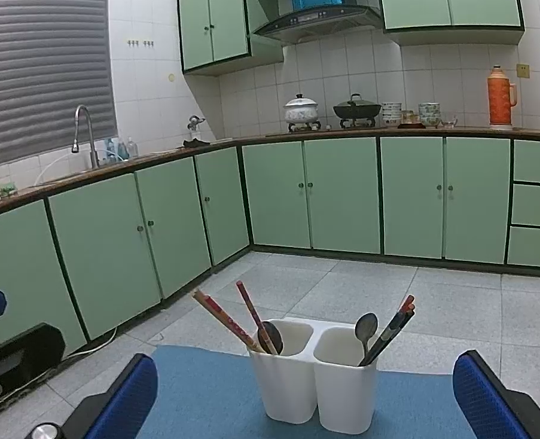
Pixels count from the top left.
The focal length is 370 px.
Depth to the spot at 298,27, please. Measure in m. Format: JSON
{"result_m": 2.11}
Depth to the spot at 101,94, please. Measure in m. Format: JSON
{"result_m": 2.08}
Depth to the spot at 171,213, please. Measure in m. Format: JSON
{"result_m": 1.94}
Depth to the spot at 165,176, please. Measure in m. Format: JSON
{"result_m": 1.90}
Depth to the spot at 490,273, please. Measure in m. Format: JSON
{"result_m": 1.78}
